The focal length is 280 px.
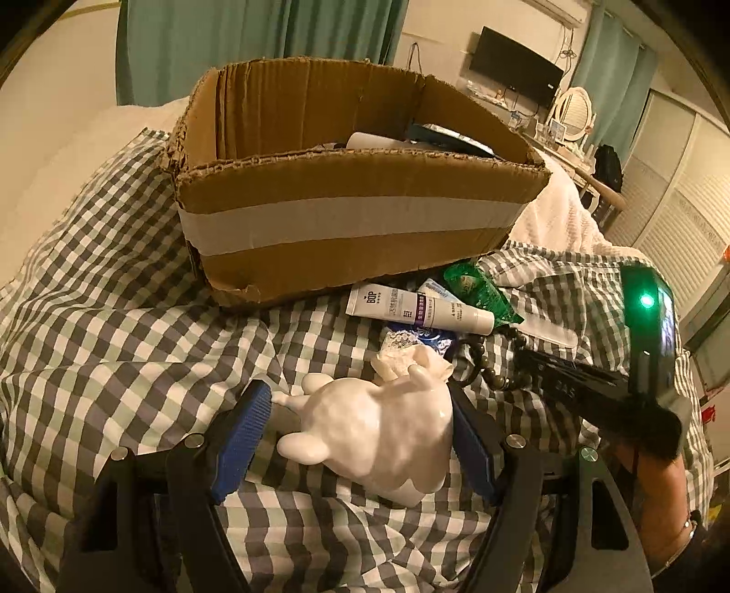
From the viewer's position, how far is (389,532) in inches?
4.76

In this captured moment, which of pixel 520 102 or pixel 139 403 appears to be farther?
pixel 520 102

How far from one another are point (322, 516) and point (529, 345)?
0.235 m

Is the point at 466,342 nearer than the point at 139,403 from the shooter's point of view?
No

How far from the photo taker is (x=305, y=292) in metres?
0.203

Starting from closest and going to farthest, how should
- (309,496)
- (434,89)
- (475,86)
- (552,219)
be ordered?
1. (309,496)
2. (434,89)
3. (552,219)
4. (475,86)

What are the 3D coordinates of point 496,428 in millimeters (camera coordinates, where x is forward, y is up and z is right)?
(75, -38, 44)

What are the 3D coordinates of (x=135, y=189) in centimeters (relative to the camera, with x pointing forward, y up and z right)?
(19.1, 11.7, -21.7)

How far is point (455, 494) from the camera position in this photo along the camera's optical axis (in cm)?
14.6

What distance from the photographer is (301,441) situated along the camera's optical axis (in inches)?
3.65

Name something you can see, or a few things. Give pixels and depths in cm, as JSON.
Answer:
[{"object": "open cardboard box", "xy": [356, 219], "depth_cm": 15.0}, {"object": "white bottle", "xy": [379, 139], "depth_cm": 19.6}, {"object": "white ceramic animal figurine", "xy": [379, 434], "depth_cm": 9.5}]

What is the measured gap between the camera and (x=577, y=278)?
0.798 feet

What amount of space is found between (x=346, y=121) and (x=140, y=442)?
380 millimetres

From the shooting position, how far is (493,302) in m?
0.237

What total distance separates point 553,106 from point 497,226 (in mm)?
2375

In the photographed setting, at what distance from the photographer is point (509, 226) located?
0.224 metres

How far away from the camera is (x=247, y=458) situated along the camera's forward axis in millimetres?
76
